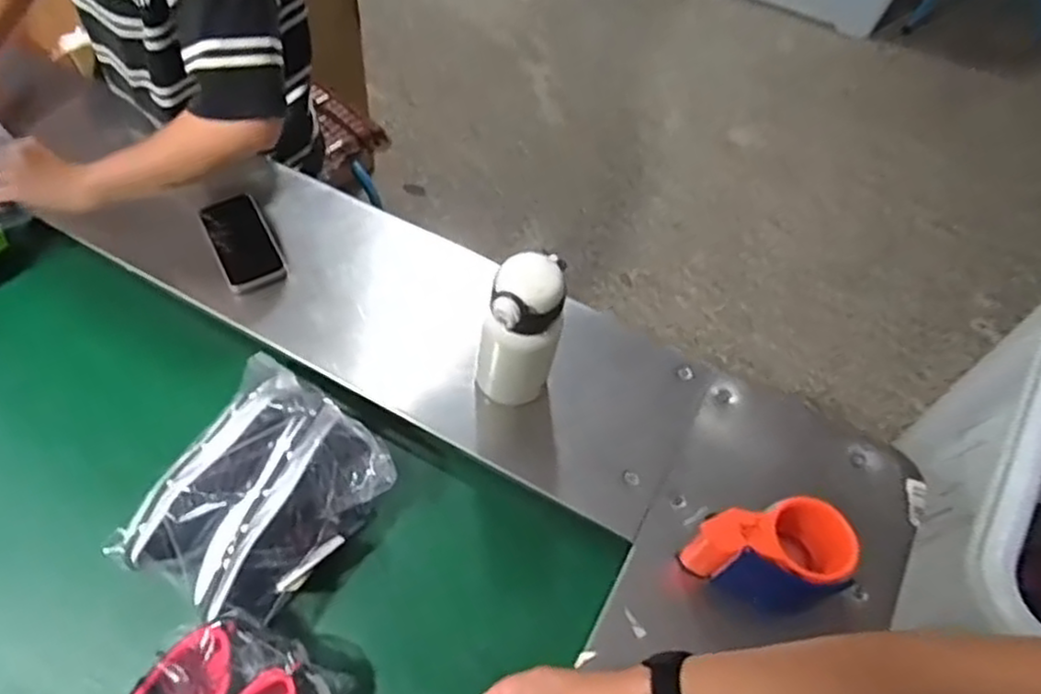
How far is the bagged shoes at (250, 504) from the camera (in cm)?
73.7
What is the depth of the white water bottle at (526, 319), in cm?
74.6
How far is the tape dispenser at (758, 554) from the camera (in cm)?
70.3
